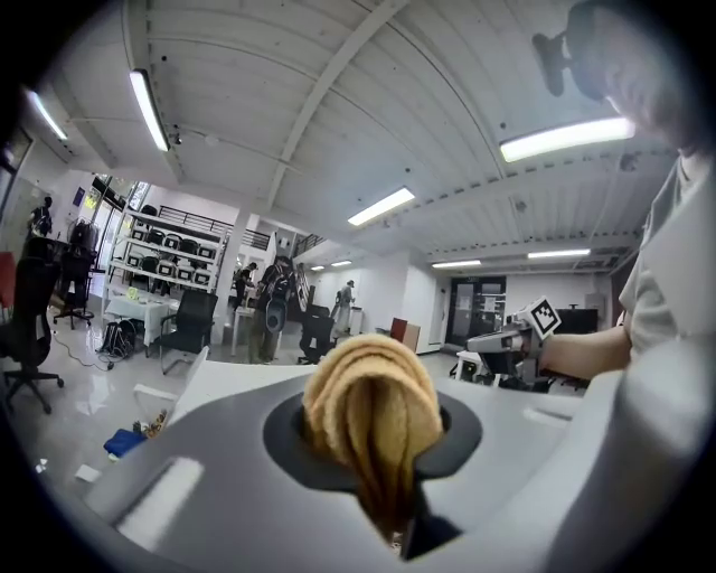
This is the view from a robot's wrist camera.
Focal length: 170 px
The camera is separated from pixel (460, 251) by 12.4 feet.
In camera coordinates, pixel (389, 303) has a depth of 14.4 feet.
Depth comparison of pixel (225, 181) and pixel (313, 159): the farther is pixel (225, 181).
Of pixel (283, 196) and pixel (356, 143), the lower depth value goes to pixel (356, 143).
